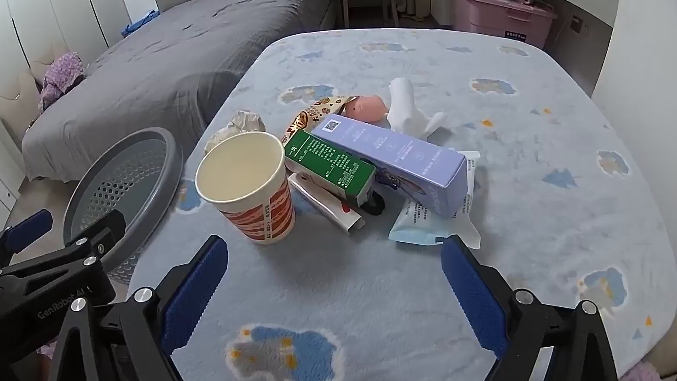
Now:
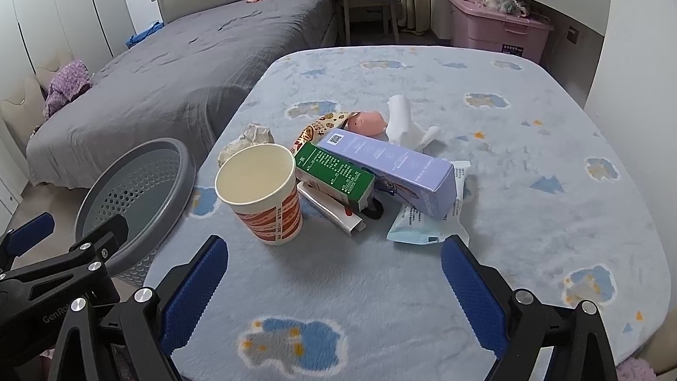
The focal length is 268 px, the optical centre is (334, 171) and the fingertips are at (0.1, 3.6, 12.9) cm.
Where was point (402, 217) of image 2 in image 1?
[405, 214]
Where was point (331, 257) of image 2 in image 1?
[327, 259]
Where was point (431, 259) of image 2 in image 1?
[435, 261]
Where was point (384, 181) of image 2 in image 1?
[385, 173]
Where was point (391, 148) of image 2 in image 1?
[393, 136]
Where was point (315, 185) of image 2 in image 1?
[309, 177]
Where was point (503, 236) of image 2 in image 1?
[515, 235]
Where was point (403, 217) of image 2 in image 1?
[407, 214]
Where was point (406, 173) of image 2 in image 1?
[411, 165]
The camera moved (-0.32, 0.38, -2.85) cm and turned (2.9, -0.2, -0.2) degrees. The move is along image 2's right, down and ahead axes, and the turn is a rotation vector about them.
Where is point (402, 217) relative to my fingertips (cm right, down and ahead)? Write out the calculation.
In image 1: (405, 214)
Lens distortion: small
With the camera's turn undone = (405, 214) rotated by (-2.9, 0.2, 0.2) degrees = (407, 228)
Shift in y = 228 - 217 = 11 px
Pixels from centre = 228 - 171 = 57 px
Depth = (focal length × move down - pixels from centre × move ahead) / shift = (268 × 0.38 - 57 × (-2.85)) / 11 = (101.84 - (-162.45)) / 11 = 264.29 / 11 = 24.0 cm
Right of the camera ≈ 6.3 cm
Down from the camera ≈ 4.3 cm
From the fingertips = (right, down, depth) - fingertips = (6.3, 4.3, 24.0) - (0.1, 3.6, 12.9) = (6.2, 0.7, 11.1) cm
Is that point where the fingertips would close? no
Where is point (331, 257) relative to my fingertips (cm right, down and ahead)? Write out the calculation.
In image 1: (327, 259)
Lens distortion: small
With the camera's turn undone = (327, 259) rotated by (-2.9, 0.2, 0.2) degrees = (327, 274)
Shift in y = 274 - 257 = 17 px
Pixels from centre = 274 - 171 = 103 px
Depth = (focal length × move down - pixels from centre × move ahead) / shift = (268 × 0.38 - 103 × (-2.85)) / 17 = (101.84 - (-293.55)) / 17 = 395.39 / 17 = 23.3 cm
Right of the camera ≈ -0.2 cm
Down from the camera ≈ 7.8 cm
From the fingertips = (right, down, depth) - fingertips = (-0.2, 7.8, 23.3) - (0.1, 3.6, 12.9) = (-0.3, 4.2, 10.4) cm
Is that point where the fingertips would close? no
